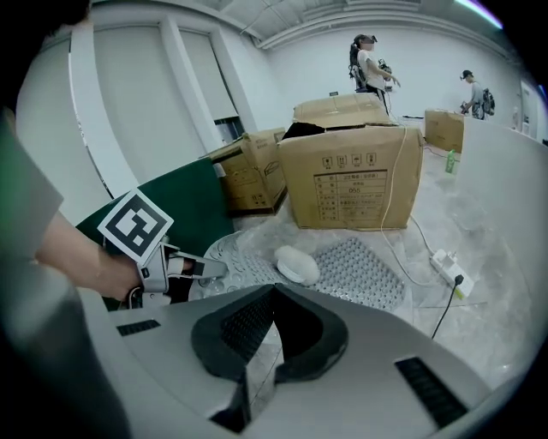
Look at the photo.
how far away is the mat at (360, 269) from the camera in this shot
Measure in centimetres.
about 42.3 centimetres
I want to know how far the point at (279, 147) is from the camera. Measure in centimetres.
about 46.7 centimetres
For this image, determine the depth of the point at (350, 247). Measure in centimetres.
about 51.4 centimetres
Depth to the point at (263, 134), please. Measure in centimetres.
about 73.0 centimetres
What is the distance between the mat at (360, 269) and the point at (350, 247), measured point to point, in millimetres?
about 115 millimetres
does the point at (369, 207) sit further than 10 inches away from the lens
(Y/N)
Y
